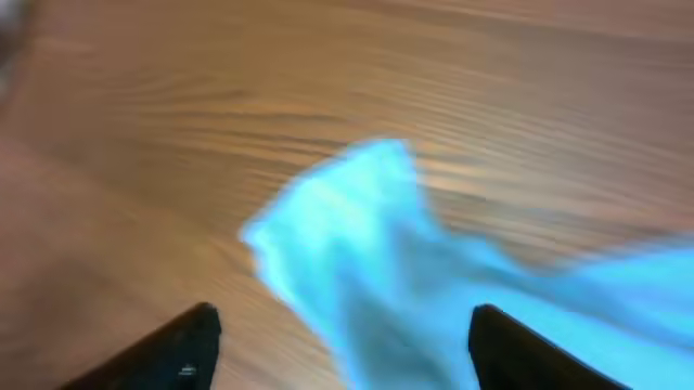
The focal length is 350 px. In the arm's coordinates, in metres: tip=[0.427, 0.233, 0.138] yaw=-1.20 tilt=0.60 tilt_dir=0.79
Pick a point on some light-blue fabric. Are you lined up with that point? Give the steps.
Light-blue fabric: at (382, 277)
Spot straight below the gripper: (403, 270)
Gap right in the picture ≈ -0.014 m
Gap up in the picture ≈ -0.005 m
Picture right, in the arm's axes = (cos(yaw), sin(yaw)) = (cos(-1.20), sin(-1.20)) = (0.362, -0.932)
Picture up, in the arm's axes = (-sin(yaw), cos(yaw)) = (0.932, 0.362)
Move = gap right · picture right + gap up · picture up = -0.014 · (0.362, -0.932) + (-0.005) · (0.932, 0.362) = (-0.010, 0.011) m
Goal = tip + move = (0.427, 0.233) + (-0.010, 0.011) = (0.417, 0.244) m
Distance to move = √((-0.010)² + 0.011²) = 0.015 m
Lined up (within 0.02 m)? 0.015 < 0.02, so yes
